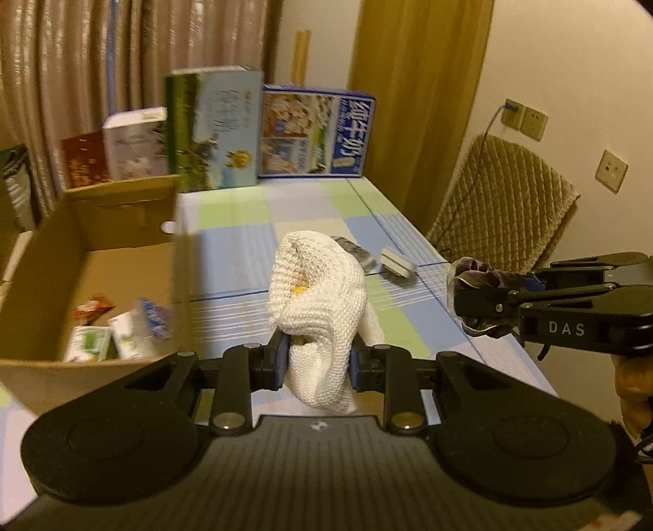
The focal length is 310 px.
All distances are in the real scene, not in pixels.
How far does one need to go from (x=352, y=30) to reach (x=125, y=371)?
2.847 ft

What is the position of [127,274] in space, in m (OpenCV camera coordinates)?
(-0.309, 0.025, 0.423)

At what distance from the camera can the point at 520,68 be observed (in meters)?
0.669

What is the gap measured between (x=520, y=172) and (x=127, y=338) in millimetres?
1005

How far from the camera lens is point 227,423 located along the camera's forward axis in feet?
0.194

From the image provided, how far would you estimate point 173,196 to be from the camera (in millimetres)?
445

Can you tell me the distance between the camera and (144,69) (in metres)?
1.069

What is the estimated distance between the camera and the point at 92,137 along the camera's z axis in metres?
0.470

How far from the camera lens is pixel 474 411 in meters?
0.058

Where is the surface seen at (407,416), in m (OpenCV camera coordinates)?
(0.020, 0.036, 0.061)

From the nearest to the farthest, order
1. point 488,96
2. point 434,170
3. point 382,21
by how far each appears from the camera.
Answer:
point 382,21, point 488,96, point 434,170

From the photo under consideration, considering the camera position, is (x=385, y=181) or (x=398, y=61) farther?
(x=385, y=181)

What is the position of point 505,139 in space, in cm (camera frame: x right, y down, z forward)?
(61.5, -39.5, 81.6)

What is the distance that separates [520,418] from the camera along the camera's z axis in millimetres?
51

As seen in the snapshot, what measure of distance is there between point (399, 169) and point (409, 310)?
655mm

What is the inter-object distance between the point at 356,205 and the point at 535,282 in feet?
1.775

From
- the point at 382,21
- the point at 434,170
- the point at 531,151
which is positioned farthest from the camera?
the point at 434,170

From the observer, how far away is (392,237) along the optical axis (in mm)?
604

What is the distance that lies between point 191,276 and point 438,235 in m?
0.900

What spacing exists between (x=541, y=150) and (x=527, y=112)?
0.434 feet

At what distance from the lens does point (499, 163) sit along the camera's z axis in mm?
806

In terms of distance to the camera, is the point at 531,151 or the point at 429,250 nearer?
the point at 429,250

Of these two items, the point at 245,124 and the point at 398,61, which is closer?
the point at 245,124
